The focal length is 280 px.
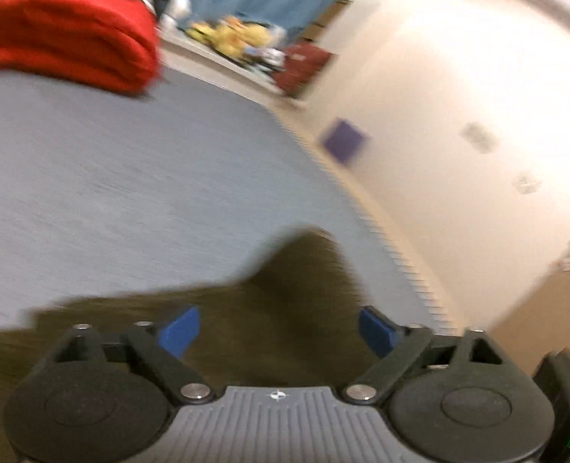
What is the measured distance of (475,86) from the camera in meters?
1.096

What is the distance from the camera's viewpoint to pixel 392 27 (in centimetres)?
135.2

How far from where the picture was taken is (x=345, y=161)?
5.136 ft

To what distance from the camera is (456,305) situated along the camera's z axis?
1.161 metres

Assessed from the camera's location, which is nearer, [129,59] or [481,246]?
[129,59]

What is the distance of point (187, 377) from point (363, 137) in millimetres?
1638

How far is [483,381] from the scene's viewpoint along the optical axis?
5.2 cm

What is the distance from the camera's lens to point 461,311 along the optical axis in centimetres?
114.3

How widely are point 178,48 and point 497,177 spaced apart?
162.0cm

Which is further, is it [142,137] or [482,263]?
[482,263]

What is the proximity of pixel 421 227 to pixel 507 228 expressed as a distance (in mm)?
461

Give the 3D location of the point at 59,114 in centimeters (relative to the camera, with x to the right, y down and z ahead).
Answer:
(-48.0, -25.8, 41.9)

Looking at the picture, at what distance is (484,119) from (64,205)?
1.623m

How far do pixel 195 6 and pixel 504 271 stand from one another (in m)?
2.319

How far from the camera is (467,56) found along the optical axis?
1.095 meters

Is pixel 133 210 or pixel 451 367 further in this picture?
pixel 133 210

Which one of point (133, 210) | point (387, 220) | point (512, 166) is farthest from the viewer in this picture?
point (387, 220)

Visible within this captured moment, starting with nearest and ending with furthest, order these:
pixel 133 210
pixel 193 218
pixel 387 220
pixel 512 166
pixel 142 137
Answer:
pixel 133 210 → pixel 193 218 → pixel 142 137 → pixel 512 166 → pixel 387 220

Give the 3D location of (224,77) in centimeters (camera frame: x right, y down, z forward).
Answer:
(-30.9, -80.0, 127.8)

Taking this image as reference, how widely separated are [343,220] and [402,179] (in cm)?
67.3

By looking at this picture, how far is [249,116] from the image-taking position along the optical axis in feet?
4.087

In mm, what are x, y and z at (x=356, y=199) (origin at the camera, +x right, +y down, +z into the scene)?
(302, -137, 1162)

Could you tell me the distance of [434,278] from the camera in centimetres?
125.1
